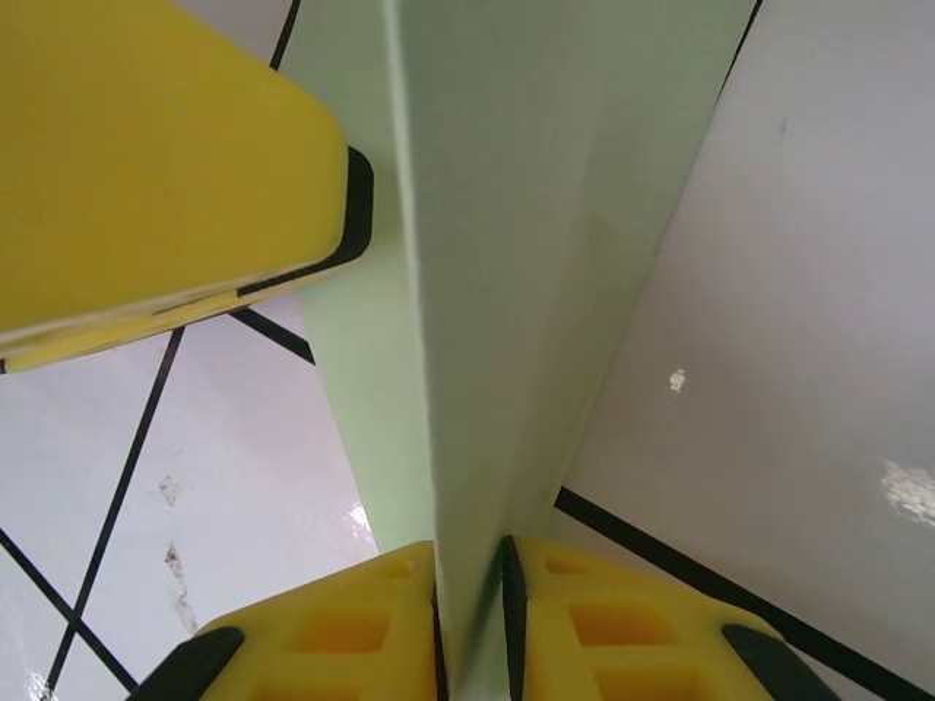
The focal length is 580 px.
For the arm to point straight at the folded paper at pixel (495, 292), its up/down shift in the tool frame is 3 cm up.
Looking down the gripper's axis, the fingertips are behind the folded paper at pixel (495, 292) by 4 cm.
